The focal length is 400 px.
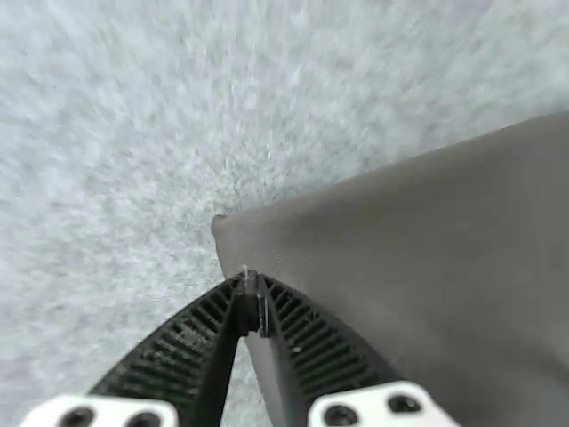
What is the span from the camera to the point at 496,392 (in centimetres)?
18.0

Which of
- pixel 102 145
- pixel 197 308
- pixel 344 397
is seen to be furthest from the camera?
pixel 102 145

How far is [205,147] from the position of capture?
17.6 cm

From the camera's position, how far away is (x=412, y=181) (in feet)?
0.587

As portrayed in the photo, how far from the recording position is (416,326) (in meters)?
0.179

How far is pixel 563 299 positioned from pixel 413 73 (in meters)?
0.121

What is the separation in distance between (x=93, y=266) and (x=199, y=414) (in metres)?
0.116

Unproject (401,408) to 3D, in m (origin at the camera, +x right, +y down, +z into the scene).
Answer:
(0.023, 0.036, 0.074)

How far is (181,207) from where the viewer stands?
0.577 feet

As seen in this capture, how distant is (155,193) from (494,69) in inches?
6.38

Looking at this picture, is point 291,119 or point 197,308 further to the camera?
point 291,119

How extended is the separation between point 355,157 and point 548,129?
8.8cm

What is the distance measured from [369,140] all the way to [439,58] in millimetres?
49

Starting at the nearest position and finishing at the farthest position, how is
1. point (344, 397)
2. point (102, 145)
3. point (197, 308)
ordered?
point (344, 397) → point (197, 308) → point (102, 145)

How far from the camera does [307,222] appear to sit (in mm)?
176

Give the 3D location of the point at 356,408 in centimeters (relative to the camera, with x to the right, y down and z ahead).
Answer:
(1.4, 3.5, 7.1)

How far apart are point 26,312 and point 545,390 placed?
0.751 ft

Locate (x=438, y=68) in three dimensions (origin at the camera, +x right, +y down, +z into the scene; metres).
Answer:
(0.074, -0.063, 0.183)

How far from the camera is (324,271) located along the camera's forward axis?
176 millimetres

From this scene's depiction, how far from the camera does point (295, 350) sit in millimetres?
89

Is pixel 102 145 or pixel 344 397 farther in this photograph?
pixel 102 145

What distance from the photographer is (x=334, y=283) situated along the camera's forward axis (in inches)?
6.96

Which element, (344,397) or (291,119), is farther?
(291,119)
